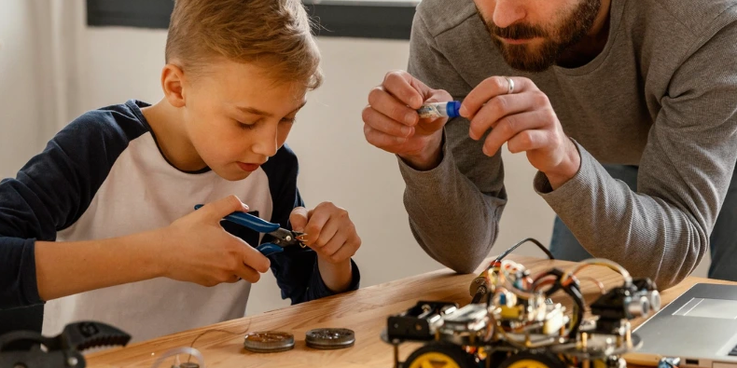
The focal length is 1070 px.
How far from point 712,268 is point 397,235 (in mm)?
1098

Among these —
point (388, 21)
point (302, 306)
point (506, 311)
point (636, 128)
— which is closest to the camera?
point (506, 311)

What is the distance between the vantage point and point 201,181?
1.55 m

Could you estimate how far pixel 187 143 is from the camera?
1559 mm

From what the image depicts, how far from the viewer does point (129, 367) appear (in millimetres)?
1070

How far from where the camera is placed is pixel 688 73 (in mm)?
1458

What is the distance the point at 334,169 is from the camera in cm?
302

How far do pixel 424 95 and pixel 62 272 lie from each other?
0.50m

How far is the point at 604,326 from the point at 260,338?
41 centimetres

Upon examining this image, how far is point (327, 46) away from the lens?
9.73 feet

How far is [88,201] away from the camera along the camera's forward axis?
147cm

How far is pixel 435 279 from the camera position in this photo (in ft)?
4.99

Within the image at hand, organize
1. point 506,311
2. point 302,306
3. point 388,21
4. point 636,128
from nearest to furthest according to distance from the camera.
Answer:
point 506,311
point 302,306
point 636,128
point 388,21

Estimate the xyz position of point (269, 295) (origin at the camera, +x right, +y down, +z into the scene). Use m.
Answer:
(-0.29, 0.32, 3.07)

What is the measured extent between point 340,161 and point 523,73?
1.43m

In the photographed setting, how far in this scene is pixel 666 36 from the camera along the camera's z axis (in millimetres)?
1488

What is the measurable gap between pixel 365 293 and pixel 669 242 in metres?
0.40

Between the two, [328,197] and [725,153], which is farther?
[328,197]

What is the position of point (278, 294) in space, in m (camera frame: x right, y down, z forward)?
(-0.26, 0.32, 3.05)

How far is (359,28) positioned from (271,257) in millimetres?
1481

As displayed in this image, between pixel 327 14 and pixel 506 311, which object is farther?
pixel 327 14

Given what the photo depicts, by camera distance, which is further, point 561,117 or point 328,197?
point 328,197

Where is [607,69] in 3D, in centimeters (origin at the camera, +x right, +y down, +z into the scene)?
(35, -17, 157)
